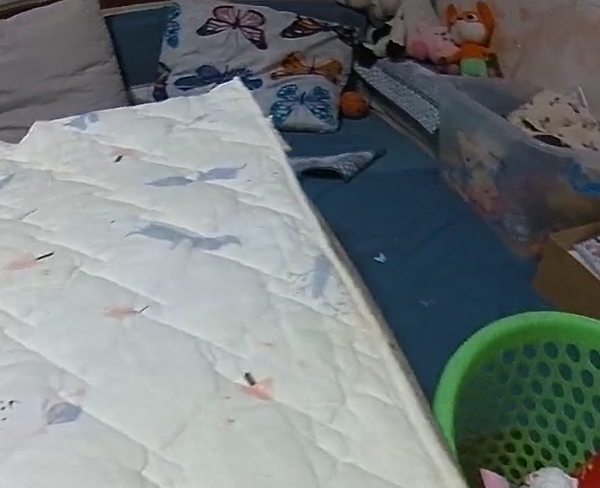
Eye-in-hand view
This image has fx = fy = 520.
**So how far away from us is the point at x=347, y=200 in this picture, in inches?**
43.9in.

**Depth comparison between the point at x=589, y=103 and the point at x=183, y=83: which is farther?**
The point at x=183, y=83.

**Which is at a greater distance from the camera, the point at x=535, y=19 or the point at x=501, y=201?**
The point at x=535, y=19.

